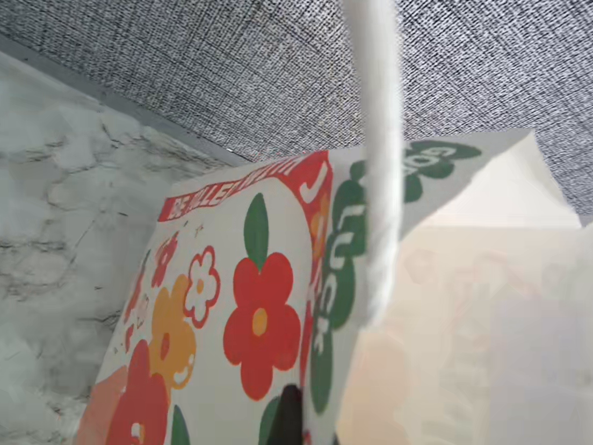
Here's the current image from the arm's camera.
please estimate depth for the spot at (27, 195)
13.3 inches
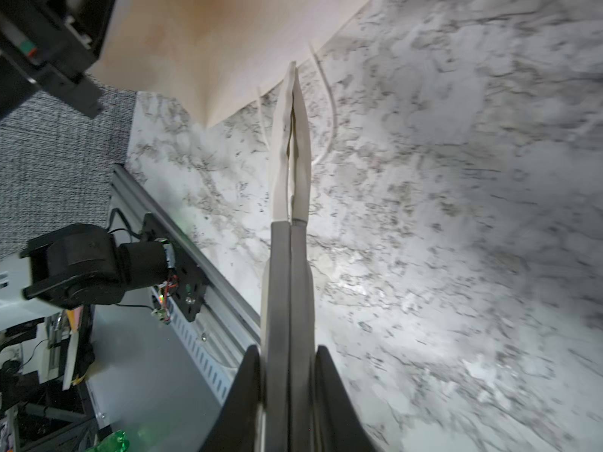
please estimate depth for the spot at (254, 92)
10.9 inches
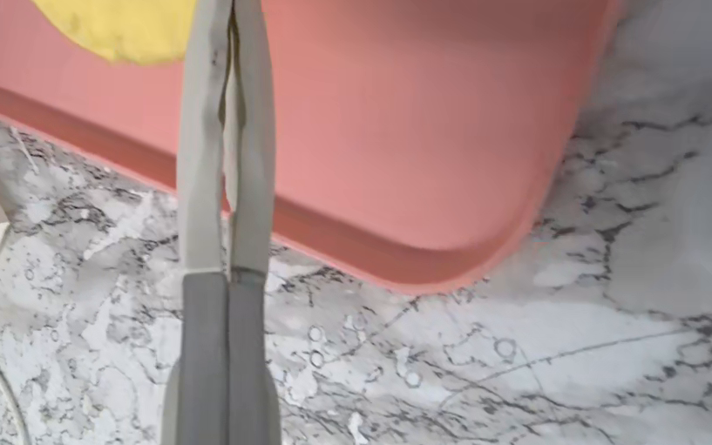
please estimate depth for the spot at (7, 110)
9.4 inches
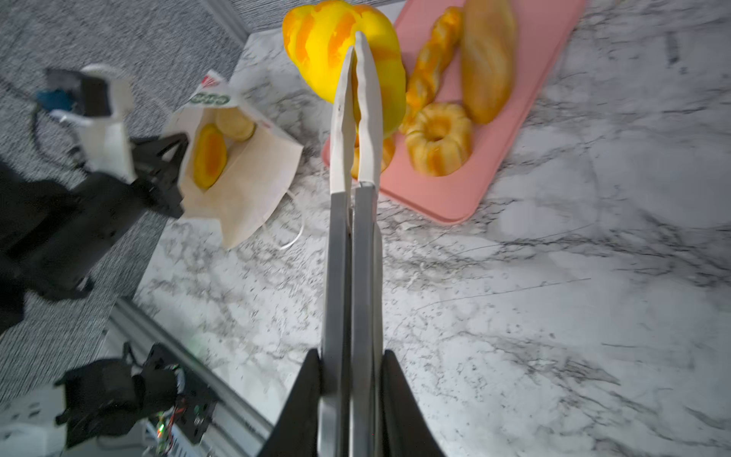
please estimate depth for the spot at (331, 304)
3.3 inches
